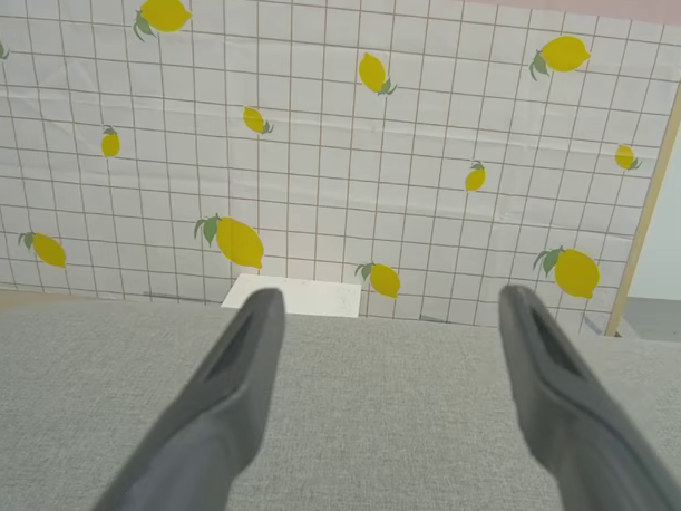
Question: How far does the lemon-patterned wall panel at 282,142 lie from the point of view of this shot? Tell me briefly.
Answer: I'd estimate 34.1 inches.

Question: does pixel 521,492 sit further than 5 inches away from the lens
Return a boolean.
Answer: true

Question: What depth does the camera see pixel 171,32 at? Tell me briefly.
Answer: Roughly 32.0 inches.

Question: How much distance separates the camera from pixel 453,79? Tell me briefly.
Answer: I'd estimate 31.9 inches.

